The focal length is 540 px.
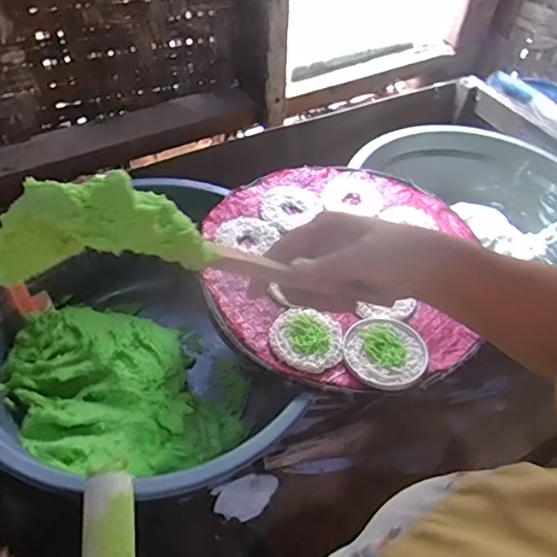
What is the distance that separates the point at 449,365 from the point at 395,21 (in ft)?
3.361

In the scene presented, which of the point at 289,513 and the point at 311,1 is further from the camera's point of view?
the point at 311,1

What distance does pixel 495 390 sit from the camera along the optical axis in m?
0.685

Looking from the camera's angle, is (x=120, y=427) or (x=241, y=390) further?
(x=241, y=390)

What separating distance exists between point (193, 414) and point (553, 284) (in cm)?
42.9

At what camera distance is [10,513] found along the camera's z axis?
0.632m

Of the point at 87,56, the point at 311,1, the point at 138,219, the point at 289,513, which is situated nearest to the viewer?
the point at 138,219

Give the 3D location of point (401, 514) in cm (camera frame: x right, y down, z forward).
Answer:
(8.4, 16.1, 36.8)

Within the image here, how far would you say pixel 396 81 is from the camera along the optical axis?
115.0 cm

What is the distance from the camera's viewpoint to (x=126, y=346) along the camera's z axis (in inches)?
27.29

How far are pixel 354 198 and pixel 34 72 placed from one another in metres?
0.497

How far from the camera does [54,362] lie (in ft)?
2.199

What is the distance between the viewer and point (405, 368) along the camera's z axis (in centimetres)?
55.3

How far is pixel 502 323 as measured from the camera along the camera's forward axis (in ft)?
1.306

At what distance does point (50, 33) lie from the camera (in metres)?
0.758

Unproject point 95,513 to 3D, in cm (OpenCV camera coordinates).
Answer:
(-12.2, 15.6, 35.8)

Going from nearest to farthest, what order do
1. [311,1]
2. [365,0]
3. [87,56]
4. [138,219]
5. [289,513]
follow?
[138,219] → [289,513] → [87,56] → [365,0] → [311,1]

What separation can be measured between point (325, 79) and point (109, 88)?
1.740ft

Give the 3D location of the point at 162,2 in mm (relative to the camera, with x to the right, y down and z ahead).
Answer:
(-170, -406, 792)

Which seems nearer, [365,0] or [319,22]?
[365,0]

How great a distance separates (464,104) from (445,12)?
27.9cm

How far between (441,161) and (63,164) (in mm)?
603

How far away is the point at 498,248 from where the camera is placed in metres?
0.875
